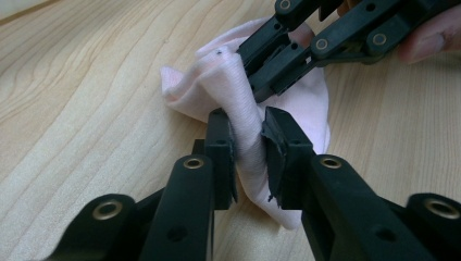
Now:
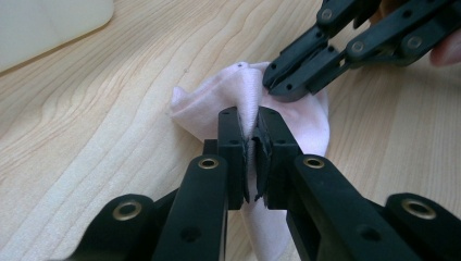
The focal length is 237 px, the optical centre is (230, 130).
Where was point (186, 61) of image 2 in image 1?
[165, 31]
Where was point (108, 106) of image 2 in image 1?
[77, 79]
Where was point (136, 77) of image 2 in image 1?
[109, 49]
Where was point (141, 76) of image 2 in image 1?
[115, 47]
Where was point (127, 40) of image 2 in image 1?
[97, 9]
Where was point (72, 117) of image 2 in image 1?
[35, 93]
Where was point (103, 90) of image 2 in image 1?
[72, 63]
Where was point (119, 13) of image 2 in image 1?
out of view
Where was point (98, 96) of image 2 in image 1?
[65, 69]
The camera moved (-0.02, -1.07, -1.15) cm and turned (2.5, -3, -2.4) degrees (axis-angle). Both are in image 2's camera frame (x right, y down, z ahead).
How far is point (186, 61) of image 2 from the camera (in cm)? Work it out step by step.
In image 1: (165, 31)
Lens distortion: small
Without the rotation = (165, 31) rotated by (-2.5, 3, 2.4) degrees = (183, 42)
Disparity in y = 42 - 61 = -19 px
Pixels from centre = 42 - 130 = -88 px
Depth = (focal length * move down - pixels from centre * move ahead) / disparity = (237 * (-1.07) - (-88) * (-1.15)) / (-19) = (-253.59 - 101.2) / (-19) = -354.79 / (-19) = 18.7 cm
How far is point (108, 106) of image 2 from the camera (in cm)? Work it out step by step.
In image 1: (77, 79)
Lens distortion: small
Without the rotation = (77, 79) rotated by (-2.5, 3, 2.4) degrees = (97, 85)
Disparity in y = 85 - 106 = -21 px
Pixels from centre = 85 - 130 = -45 px
Depth = (focal length * move down - pixels from centre * move ahead) / disparity = (237 * (-1.07) - (-45) * (-1.15)) / (-21) = (-253.59 - 51.75) / (-21) = -305.34 / (-21) = 14.5 cm
